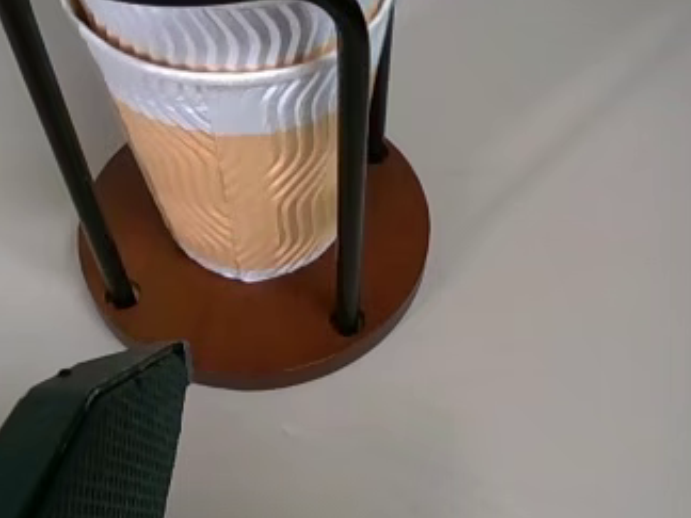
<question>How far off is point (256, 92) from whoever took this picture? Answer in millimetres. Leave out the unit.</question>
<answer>173</answer>
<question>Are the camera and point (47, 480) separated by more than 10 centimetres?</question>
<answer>No</answer>
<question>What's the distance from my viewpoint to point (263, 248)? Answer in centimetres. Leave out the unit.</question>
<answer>23</answer>
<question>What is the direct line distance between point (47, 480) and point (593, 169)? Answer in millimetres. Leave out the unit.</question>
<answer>249</answer>
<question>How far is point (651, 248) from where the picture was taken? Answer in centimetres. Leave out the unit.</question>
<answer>27</answer>
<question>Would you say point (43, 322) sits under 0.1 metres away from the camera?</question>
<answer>No</answer>
